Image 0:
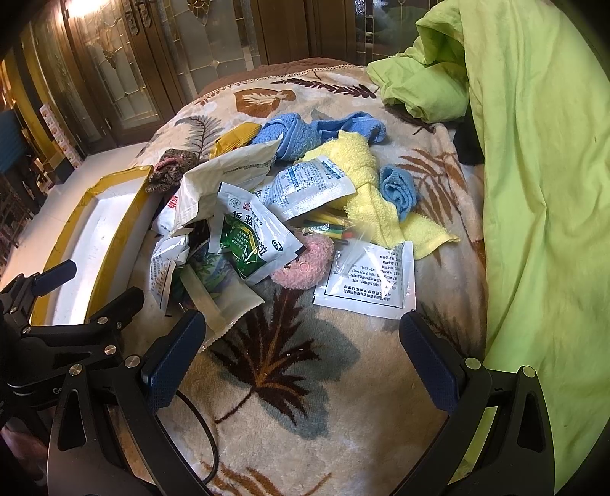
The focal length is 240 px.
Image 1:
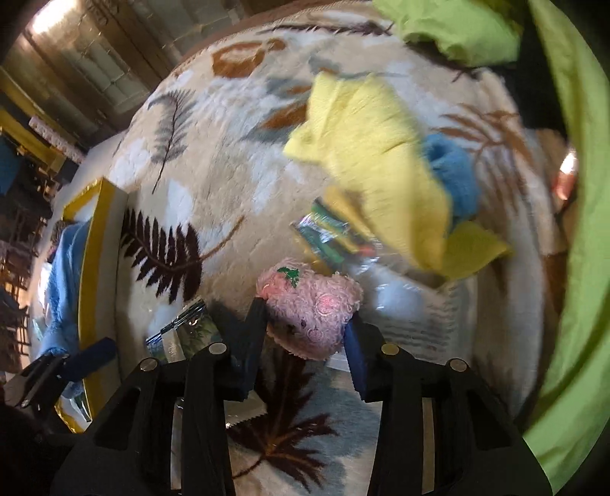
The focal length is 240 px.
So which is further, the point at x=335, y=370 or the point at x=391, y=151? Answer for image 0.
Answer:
the point at x=391, y=151
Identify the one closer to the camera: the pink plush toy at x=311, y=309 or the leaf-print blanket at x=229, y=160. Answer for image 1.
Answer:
the pink plush toy
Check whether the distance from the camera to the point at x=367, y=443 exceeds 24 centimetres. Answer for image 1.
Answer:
no
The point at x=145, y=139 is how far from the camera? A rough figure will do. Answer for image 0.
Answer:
131 centimetres
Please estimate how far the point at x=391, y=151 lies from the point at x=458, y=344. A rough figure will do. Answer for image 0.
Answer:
24 centimetres
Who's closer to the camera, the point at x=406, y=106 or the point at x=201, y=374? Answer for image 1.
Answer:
the point at x=201, y=374
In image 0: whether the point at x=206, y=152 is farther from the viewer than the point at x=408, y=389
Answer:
yes
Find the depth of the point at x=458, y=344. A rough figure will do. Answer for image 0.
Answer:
16 centimetres
